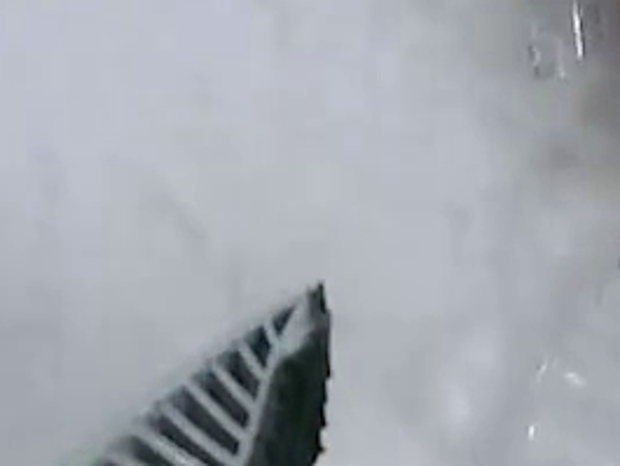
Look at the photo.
**What depth would a depth sensor at the camera report for the spot at (136, 195)?
A. 6.2 inches
B. 3.5 inches
C. 11.1 inches
D. 20.0 inches**
C

**How far from the spot at (12, 31) is the spot at (536, 111)?
A. 8.7 inches
B. 5.8 inches
C. 2.6 inches
D. 3.9 inches**
B

**Estimate the distance between the camera and the spot at (12, 31).
A. 24.7 inches
B. 11.9 inches
C. 17.1 inches
D. 8.2 inches**
B

**Tell me the distance from the camera to the spot at (396, 378).
A. 7.1 inches
B. 10.2 inches**
B

**Checking: how far is the spot at (139, 160) from the spot at (136, 195)? [inches]**
0.4 inches

**Roughly how far is the spot at (396, 378) from the spot at (548, 277) in the actual scene?
A. 2.5 inches
B. 1.8 inches**
B

**The spot at (536, 111) is how far from the camera?
A. 19.0 inches
B. 10.6 inches**
B

